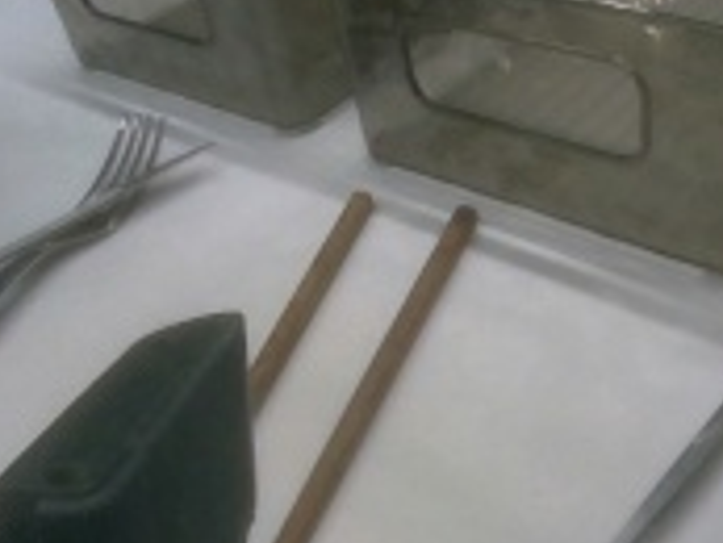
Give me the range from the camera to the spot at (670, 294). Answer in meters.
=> 0.251 meters.
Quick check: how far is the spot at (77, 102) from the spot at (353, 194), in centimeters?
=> 16.2 centimeters.
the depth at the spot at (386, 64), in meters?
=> 0.298 meters.
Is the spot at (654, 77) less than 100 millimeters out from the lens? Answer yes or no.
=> No.
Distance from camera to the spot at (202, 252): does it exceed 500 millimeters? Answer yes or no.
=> No.
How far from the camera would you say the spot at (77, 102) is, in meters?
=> 0.411 meters.
